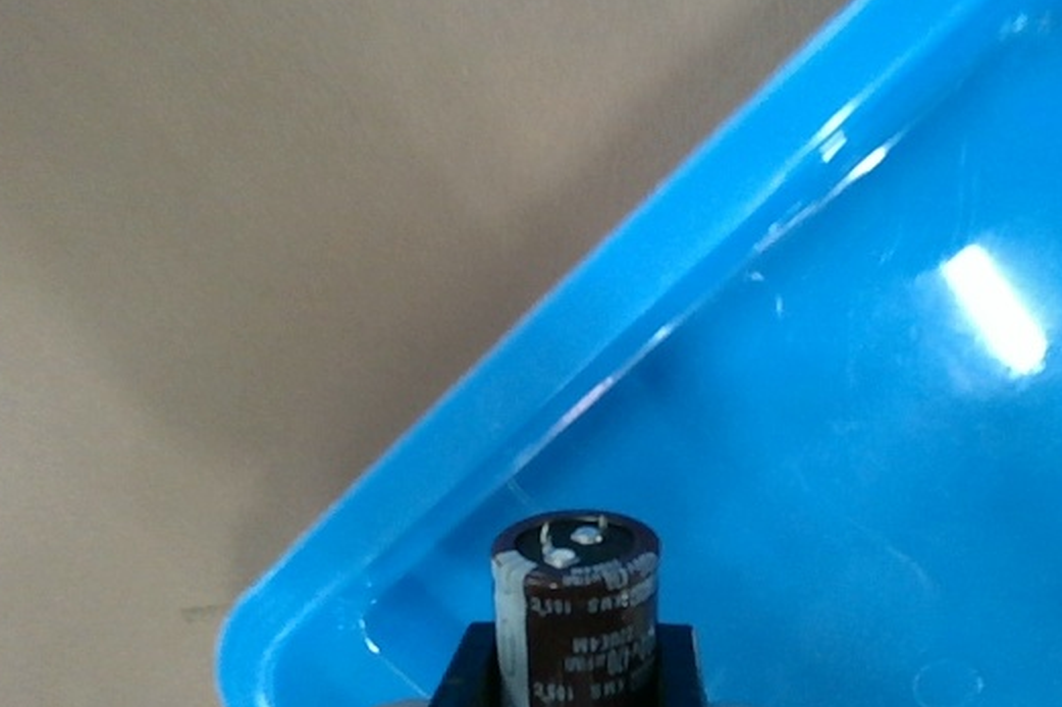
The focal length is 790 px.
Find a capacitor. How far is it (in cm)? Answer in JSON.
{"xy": [575, 657], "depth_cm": 13.1}
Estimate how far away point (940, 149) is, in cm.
15.5
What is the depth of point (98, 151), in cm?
17.7
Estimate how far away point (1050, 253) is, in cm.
15.9
